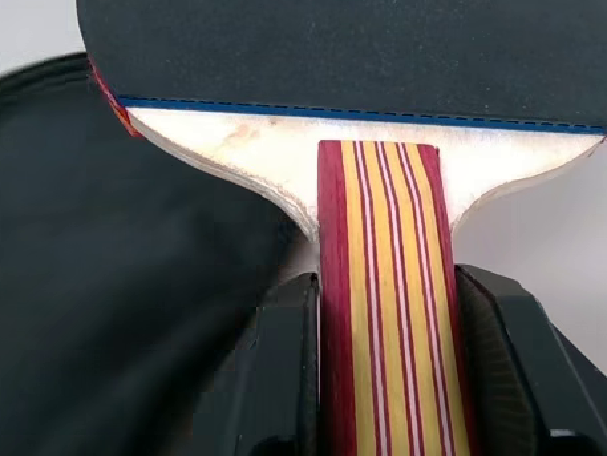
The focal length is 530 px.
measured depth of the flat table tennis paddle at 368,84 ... 12.6 cm
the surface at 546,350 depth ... 6.6 cm
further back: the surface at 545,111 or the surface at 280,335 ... The surface at 545,111
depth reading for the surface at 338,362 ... 8.1 cm
